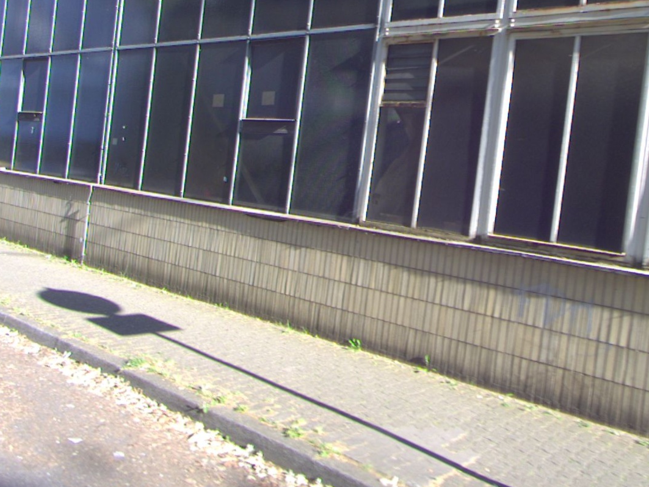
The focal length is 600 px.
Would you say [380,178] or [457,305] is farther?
[380,178]

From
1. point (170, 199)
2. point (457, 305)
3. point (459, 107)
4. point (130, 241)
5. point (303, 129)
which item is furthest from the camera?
point (130, 241)

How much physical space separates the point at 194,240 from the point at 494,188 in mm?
4021

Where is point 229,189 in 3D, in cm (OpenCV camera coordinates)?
(-108, -62, 734)

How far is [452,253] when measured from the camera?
5.11 m

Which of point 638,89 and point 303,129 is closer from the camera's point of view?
point 638,89

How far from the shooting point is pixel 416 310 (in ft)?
17.6

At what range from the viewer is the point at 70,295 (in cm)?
733

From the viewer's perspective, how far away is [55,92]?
10331 mm

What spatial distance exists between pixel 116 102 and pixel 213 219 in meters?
3.00

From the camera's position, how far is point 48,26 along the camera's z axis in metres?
10.7

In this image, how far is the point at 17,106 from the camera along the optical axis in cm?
1136

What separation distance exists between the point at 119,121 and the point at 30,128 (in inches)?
109

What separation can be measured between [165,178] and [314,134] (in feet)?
8.69

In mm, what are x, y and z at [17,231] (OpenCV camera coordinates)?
(-4979, -211, 10967)

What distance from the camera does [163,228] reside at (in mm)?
8107

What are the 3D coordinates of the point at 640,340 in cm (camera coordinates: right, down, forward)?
(224, 67, 401)

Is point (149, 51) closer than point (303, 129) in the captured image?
No

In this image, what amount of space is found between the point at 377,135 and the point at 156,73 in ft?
13.3

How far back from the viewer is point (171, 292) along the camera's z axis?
7901 millimetres

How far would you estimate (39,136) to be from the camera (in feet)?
35.1

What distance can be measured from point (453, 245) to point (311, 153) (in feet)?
6.84

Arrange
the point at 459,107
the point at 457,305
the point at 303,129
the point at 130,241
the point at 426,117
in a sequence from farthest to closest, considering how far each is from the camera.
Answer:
the point at 130,241 → the point at 459,107 → the point at 303,129 → the point at 426,117 → the point at 457,305
